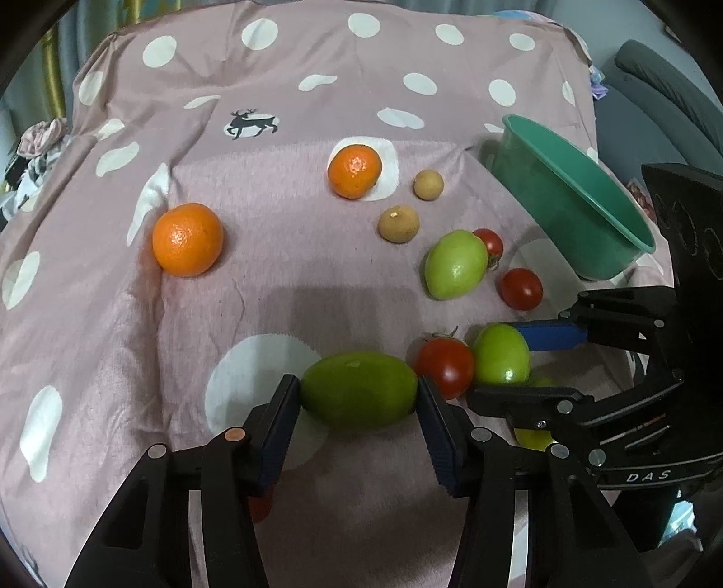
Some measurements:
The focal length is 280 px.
**What's the range from the camera to the surface at column 334, row 155? Answer in cm. Reply in plain English.**
The depth is 20.5 centimetres.

**How far off is the surface at column 260, row 466 from whoever took this picture? Answer in cm. Reply in plain English.**
About 6.6 centimetres.

**Compute the norm of the vector from the surface at column 334, row 155 to the surface at column 150, row 324. Answer in cm. Reply in plain English.**
I get 18.5 centimetres.

**Is the surface at column 395, row 380 more remote from the camera than the surface at column 370, row 177?**
Nope.

**Range to the surface at column 319, row 529? Answer in cm. Reply in plain English.**
9.6 centimetres or so.

**Please tell me whether the surface at column 150, row 324 or the surface at column 194, row 275 is farther from the camera. Reply in plain English.**
I think the surface at column 194, row 275.

**Now find how far the surface at column 260, row 466 is from the surface at column 319, row 529. Answer in cm. Reply in plain English.**
approx 6.4 centimetres

